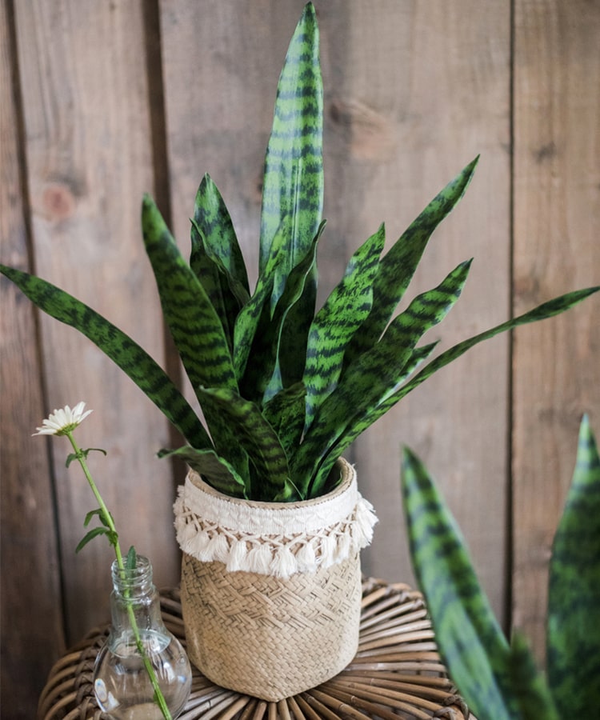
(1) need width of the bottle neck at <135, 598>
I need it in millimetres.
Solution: approx. 37 millimetres
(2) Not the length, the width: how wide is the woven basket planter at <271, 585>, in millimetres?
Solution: approx. 140 millimetres
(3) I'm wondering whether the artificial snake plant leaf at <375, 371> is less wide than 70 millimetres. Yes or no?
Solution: yes
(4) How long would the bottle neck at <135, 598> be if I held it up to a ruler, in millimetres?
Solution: approx. 57 millimetres
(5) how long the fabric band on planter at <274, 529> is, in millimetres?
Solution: approx. 150 millimetres
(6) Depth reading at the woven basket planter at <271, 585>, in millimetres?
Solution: approx. 926 millimetres
